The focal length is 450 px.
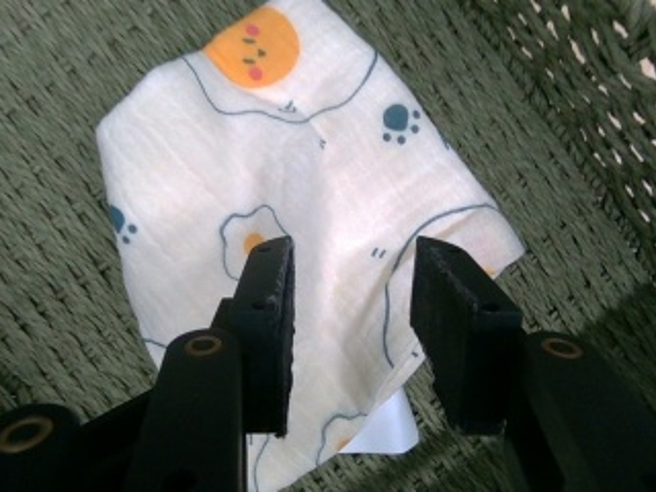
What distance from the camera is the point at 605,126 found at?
6.44 inches

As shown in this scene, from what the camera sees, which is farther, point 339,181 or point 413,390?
point 413,390

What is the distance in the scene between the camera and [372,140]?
0.174m

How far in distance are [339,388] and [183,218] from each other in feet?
0.282

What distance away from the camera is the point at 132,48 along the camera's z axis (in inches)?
7.20

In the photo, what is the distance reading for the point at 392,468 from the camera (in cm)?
19.6

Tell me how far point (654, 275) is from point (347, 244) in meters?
0.135

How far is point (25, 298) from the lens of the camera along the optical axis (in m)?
0.186

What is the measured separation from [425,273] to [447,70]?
0.122 m

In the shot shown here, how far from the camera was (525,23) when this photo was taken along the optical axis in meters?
0.166

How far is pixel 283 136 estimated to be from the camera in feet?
0.537

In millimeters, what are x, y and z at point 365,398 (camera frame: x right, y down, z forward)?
(14, 59, 171)

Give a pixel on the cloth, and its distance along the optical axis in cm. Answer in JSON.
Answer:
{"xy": [312, 175], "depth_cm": 16.6}

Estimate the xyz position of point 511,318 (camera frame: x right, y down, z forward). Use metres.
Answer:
(0.030, 0.012, 0.074)

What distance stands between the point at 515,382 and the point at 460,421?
0.50 inches

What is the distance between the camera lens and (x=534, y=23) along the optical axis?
0.162 metres

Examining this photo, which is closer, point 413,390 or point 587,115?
point 587,115

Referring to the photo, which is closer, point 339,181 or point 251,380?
point 251,380
